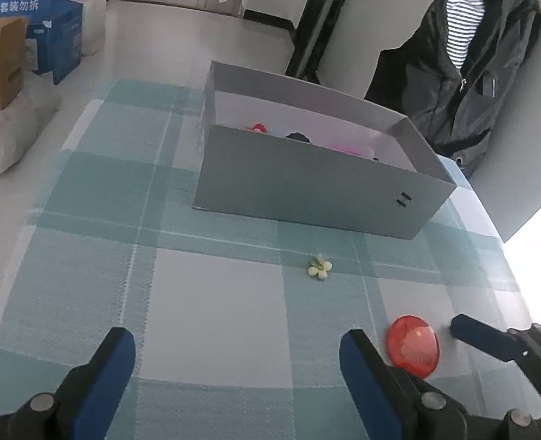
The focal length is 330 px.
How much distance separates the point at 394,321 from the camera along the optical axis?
197mm

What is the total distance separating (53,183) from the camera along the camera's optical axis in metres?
0.179

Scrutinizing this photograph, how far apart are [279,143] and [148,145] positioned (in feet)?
0.365

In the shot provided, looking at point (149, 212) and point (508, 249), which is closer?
point (149, 212)

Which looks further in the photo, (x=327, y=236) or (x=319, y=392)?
(x=327, y=236)

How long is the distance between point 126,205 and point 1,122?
72.4 cm

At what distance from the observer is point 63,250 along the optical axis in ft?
0.503

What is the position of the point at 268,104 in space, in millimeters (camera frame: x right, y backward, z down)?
(0, -260, -93)

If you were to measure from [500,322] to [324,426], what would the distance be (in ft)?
0.665

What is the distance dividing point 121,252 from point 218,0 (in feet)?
7.847

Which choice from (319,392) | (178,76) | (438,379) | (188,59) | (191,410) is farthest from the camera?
(188,59)

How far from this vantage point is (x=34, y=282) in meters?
0.135

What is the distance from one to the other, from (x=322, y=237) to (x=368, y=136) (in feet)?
0.402

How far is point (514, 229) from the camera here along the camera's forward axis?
41.3 centimetres

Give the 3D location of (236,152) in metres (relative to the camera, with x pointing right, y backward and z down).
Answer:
(-0.018, -0.178, -0.036)

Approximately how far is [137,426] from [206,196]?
0.134m

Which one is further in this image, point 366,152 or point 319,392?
point 366,152

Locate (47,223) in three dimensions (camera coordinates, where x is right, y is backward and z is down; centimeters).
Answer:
(-12.6, -16.0, -0.1)

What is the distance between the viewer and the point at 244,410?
0.134 metres

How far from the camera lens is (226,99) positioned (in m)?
0.249

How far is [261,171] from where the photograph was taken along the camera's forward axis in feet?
0.621

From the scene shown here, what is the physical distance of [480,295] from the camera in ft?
0.809

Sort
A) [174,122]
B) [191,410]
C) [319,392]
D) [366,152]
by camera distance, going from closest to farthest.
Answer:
[191,410], [319,392], [174,122], [366,152]
